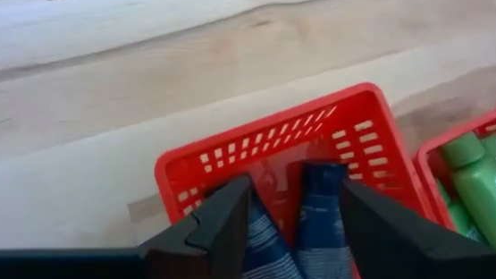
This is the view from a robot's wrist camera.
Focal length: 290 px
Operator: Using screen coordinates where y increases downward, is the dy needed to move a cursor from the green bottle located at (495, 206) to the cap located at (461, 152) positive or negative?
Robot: Negative.
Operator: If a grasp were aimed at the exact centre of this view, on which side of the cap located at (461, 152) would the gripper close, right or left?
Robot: Left.
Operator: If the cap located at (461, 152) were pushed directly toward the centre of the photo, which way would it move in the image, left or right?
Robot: Left.
